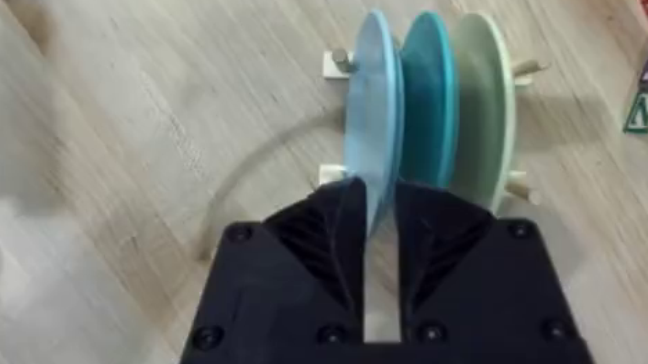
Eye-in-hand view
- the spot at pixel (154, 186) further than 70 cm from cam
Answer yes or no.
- no
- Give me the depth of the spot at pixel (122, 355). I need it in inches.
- approximately 13.7 in
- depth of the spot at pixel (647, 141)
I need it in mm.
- approximately 305 mm
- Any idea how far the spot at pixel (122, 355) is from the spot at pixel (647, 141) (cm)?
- approximately 36.6 cm
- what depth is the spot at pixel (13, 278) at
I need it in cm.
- approximately 34.8 cm
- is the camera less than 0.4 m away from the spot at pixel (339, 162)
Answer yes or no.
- yes
